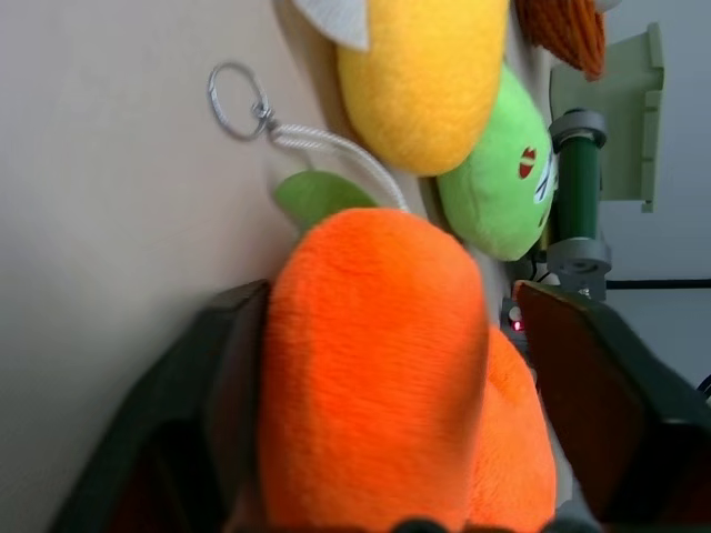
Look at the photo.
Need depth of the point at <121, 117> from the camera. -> The camera is 79 millimetres from the point at <121, 117>.
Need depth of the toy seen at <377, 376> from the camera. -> The camera is 81 millimetres from the toy seen at <377, 376>.
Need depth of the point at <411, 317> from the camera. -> The camera is 85 millimetres from the point at <411, 317>.
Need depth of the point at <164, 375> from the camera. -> The camera is 66 millimetres from the point at <164, 375>.
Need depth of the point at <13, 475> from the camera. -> The camera is 62 millimetres from the point at <13, 475>.
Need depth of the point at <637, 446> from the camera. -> The camera is 63 millimetres from the point at <637, 446>.
